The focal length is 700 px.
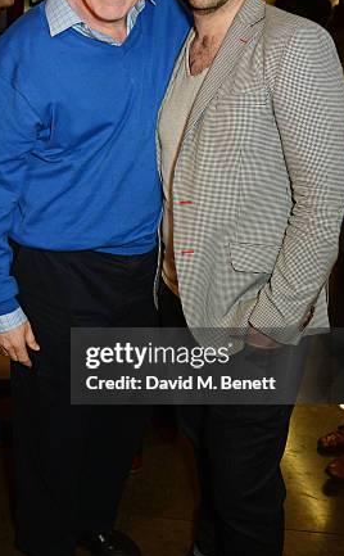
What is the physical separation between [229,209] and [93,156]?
336 millimetres

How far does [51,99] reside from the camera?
141cm

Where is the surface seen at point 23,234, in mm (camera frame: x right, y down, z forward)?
(-335, -99, 1568)

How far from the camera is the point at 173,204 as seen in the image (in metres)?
1.44

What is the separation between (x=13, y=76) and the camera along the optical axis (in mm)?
1385

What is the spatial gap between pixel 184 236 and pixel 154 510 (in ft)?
3.62

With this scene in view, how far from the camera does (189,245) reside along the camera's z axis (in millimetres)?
1427

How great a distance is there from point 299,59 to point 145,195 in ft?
1.61

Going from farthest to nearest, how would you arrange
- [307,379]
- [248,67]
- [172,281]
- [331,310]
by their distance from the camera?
[331,310] > [307,379] > [172,281] > [248,67]

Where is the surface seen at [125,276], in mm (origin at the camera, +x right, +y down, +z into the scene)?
(-112, -3, 1663)

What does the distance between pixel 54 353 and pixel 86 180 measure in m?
0.42

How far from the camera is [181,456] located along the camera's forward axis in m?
2.47

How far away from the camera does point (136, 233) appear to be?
5.33ft

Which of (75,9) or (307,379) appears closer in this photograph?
(75,9)

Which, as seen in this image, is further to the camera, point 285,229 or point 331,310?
point 331,310

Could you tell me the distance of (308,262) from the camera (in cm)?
137

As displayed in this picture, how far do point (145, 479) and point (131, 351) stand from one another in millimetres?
722

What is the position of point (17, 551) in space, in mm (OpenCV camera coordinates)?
(-435, 767, 2003)

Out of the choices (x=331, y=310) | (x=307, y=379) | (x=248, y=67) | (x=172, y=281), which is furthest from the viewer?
(x=331, y=310)

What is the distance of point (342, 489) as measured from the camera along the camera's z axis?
2325 mm

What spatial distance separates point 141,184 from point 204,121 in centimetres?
27

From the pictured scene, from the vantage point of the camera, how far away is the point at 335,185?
1.33m

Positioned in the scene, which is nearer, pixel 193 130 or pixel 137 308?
pixel 193 130
